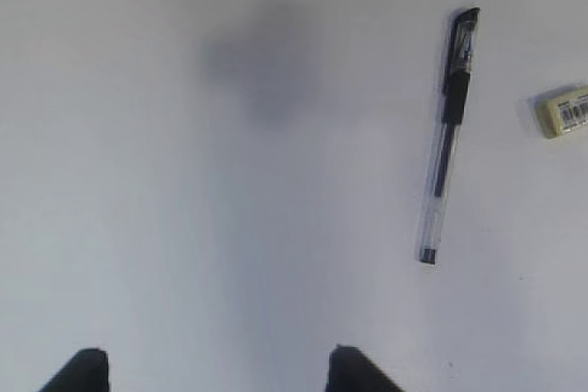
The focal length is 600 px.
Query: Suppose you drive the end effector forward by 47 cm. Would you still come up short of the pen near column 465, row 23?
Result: No.
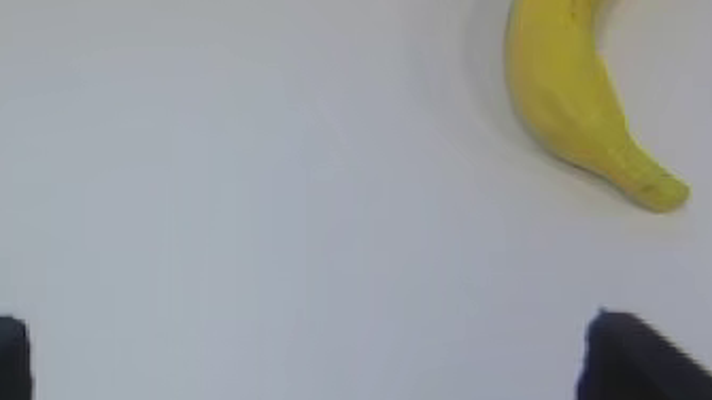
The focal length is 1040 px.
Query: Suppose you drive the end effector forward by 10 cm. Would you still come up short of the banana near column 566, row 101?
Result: Yes.
